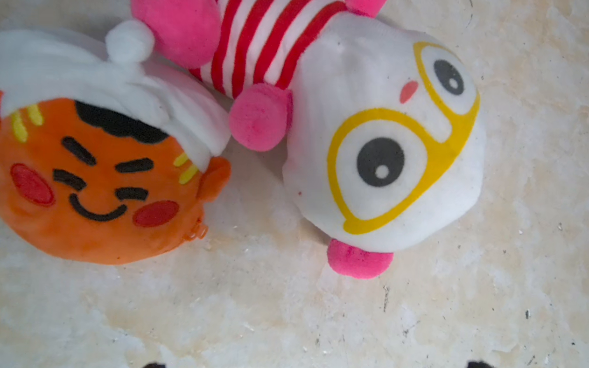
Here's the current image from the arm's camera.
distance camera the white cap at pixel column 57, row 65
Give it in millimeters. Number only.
129
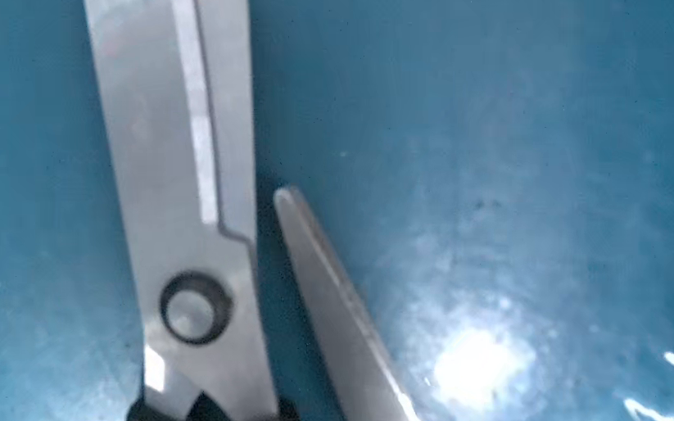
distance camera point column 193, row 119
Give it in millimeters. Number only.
67
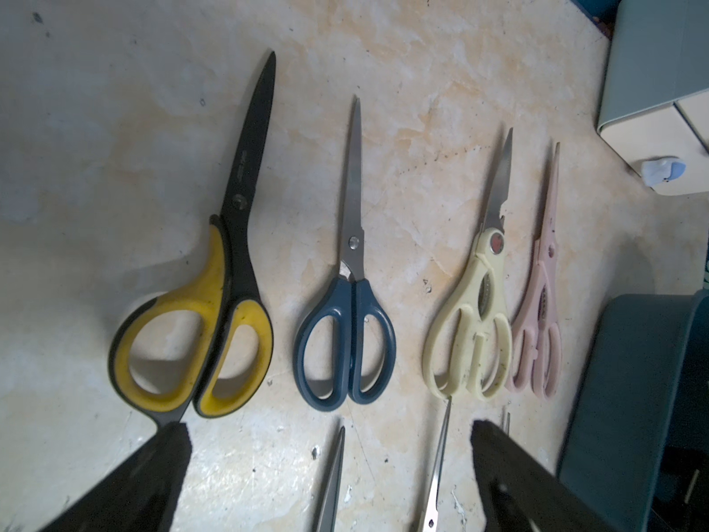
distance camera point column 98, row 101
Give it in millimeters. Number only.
118
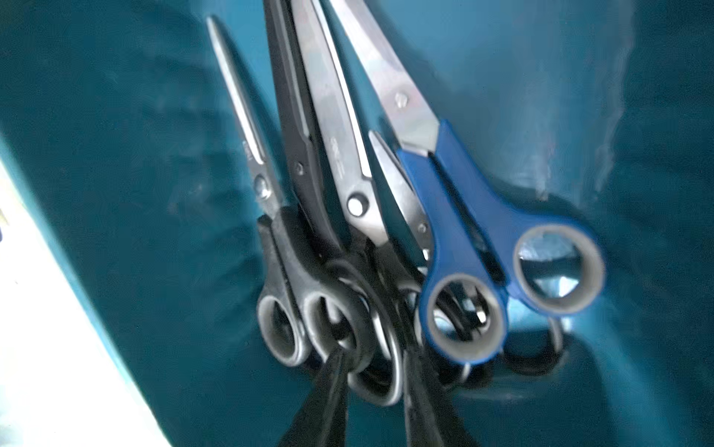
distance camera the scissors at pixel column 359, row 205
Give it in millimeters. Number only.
100
